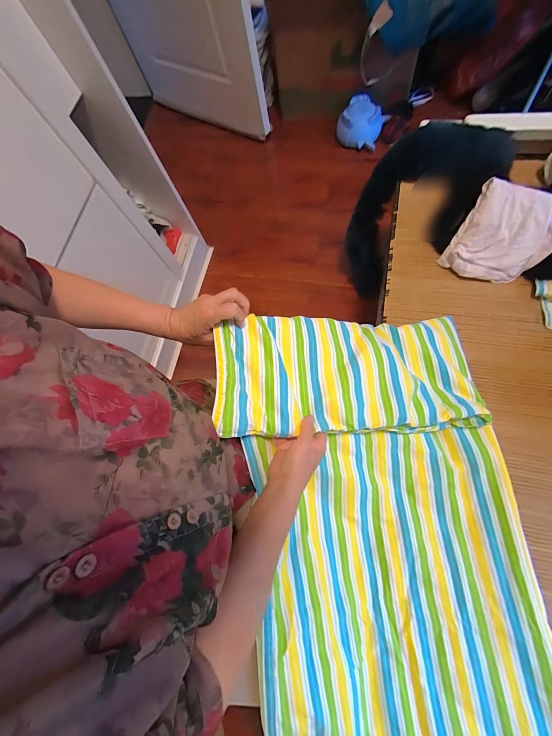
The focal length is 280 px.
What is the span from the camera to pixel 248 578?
329 mm

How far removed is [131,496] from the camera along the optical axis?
0.758 ft

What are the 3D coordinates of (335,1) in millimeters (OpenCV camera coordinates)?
(206, -1259, 946)

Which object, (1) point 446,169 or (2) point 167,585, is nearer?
(2) point 167,585

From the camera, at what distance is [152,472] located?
0.809ft

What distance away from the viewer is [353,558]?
497mm

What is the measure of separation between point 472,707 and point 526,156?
43.66 inches

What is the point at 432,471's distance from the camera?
0.51 m

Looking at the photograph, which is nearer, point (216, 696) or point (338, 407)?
point (216, 696)

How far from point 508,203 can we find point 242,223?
109.8 centimetres

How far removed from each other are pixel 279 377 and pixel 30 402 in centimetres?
30.8

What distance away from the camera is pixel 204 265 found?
124.1cm

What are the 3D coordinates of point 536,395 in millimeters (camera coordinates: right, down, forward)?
(521, 55, 540)

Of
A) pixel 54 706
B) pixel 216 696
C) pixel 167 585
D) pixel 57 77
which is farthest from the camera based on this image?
pixel 57 77

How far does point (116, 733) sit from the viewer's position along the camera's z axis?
166 mm

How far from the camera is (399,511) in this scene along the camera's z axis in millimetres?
515

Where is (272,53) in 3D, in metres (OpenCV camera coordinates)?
(-0.010, -1.372, 1.214)

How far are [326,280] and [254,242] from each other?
1.342ft

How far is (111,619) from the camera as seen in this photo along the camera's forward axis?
184 mm

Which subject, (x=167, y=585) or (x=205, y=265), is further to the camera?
(x=205, y=265)

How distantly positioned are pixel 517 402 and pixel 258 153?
60.65 inches

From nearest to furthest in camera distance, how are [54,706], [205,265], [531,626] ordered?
[54,706], [531,626], [205,265]

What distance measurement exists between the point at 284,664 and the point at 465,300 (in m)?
0.74
